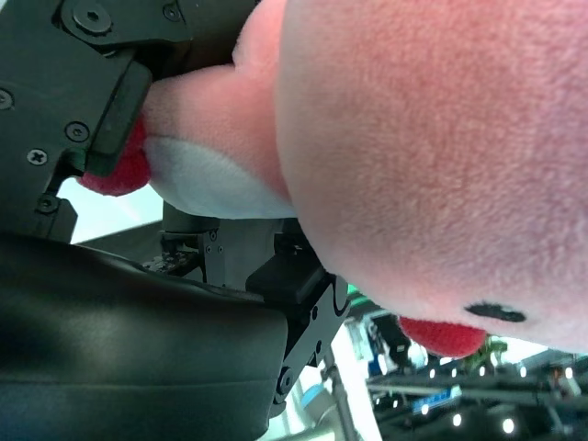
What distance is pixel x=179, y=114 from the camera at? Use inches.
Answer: 3.0
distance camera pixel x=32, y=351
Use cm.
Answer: 5.0
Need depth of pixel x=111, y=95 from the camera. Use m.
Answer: 0.065
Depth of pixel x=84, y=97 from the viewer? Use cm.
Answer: 6.3
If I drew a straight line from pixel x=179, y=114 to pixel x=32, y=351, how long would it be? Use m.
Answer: 0.050
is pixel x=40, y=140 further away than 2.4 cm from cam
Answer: yes
